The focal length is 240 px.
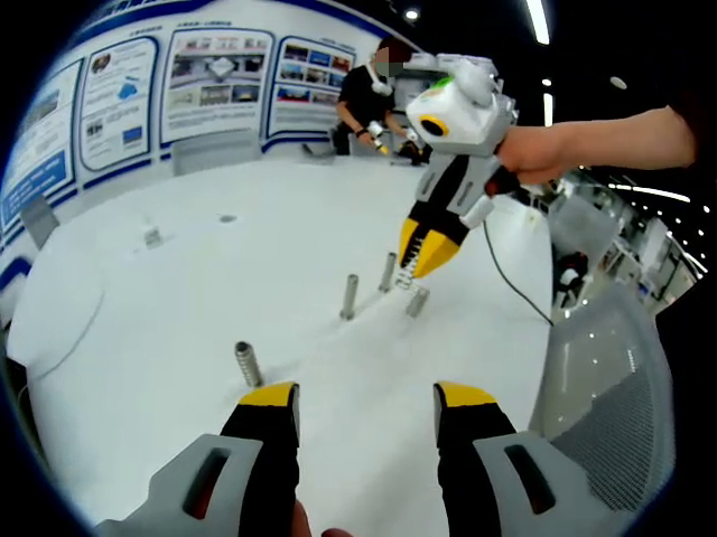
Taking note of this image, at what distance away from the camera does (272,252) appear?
1.169ft

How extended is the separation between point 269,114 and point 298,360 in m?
2.301

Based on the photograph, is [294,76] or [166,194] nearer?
[166,194]

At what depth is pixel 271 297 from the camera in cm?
27.8

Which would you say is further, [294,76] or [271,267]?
[294,76]

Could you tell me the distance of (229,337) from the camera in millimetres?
218

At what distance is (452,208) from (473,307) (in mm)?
196

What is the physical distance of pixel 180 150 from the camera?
2.115ft

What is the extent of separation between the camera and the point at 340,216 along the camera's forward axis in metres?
0.509

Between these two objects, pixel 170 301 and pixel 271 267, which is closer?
pixel 170 301

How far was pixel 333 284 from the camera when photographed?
1.047 ft

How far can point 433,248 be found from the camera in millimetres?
196

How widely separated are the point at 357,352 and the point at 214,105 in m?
2.170

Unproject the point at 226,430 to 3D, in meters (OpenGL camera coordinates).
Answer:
(-0.048, -0.056, -0.061)

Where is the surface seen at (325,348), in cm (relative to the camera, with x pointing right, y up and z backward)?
(-3.9, -7.7, -23.4)

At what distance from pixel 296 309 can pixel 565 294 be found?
3.559 ft

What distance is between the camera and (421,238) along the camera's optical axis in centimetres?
22.1
